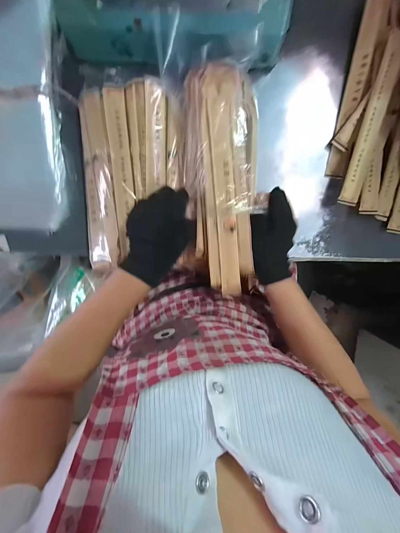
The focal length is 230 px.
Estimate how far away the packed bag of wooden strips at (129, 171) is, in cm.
35.3
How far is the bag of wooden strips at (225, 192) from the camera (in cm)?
32.5
